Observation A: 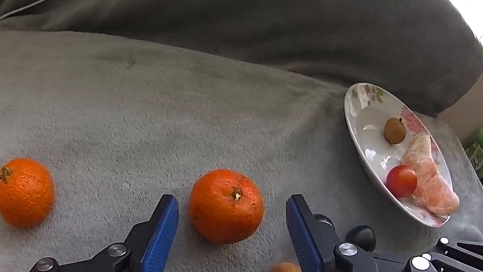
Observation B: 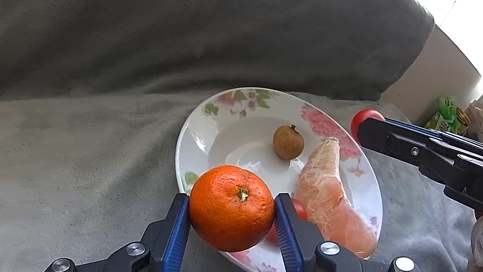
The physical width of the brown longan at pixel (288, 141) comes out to 3 cm.
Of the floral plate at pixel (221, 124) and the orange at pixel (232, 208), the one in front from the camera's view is the orange.
